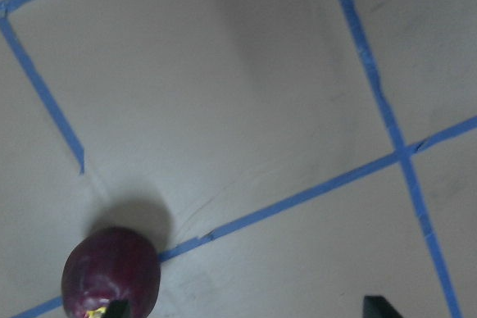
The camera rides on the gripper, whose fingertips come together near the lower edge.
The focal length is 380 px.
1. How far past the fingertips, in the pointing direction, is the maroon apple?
11.3 centimeters.
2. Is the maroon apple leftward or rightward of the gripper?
Left.
